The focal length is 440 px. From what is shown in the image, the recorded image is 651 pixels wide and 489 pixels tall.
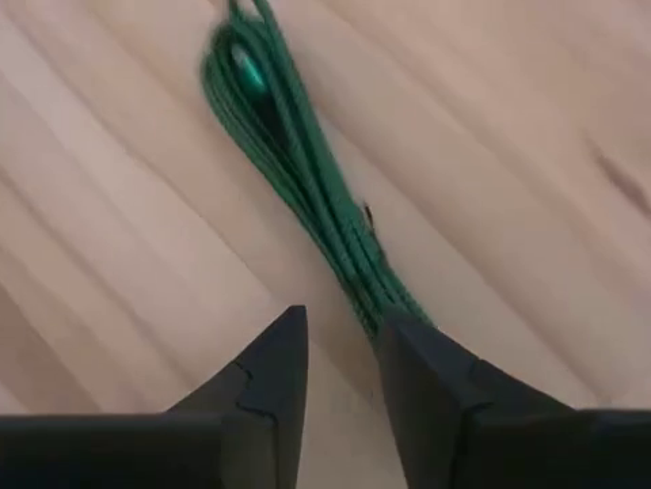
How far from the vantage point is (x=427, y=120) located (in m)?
0.146

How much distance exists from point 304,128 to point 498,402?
0.317 feet

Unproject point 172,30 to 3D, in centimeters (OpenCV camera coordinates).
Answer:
(-5.4, -7.6, 15.3)

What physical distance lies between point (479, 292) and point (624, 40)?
0.315 feet

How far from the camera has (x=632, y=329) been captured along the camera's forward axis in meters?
0.135

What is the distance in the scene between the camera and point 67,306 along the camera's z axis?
0.141 m

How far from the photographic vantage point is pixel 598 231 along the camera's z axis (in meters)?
0.139

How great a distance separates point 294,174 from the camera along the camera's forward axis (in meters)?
0.135

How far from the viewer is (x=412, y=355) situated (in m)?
0.081

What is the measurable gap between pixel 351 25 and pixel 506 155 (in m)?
0.068

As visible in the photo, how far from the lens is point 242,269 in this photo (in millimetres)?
141

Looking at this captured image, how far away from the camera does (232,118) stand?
14.0 cm

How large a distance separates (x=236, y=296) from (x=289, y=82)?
0.226 feet

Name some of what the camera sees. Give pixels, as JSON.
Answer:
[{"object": "coiled green USB cable", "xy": [286, 162]}]

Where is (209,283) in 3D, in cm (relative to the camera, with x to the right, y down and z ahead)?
(-3.8, 1.3, 14.1)
